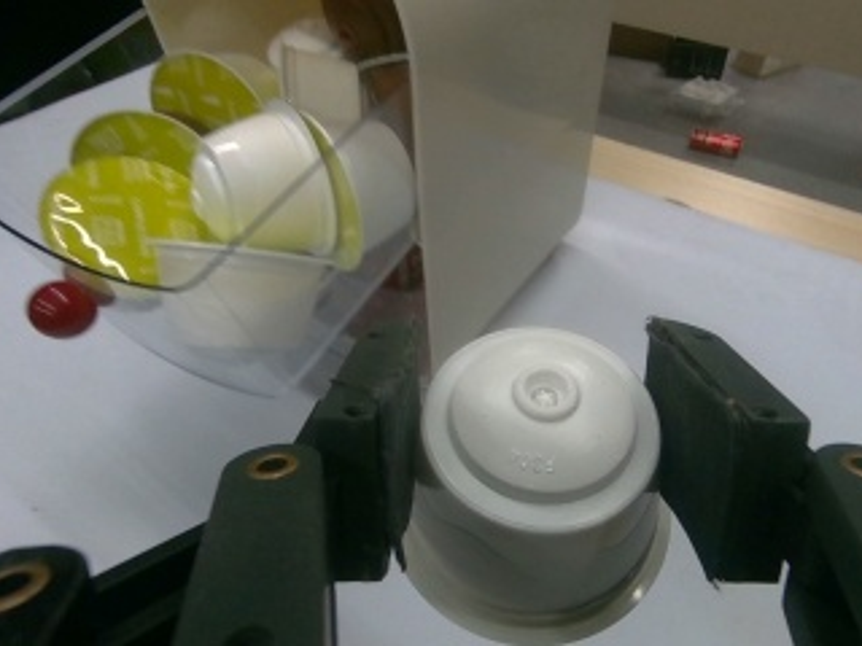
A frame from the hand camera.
camera to the small round red knob at column 60, row 302 distance pls
I need it in cm. Round it.
Answer: 17
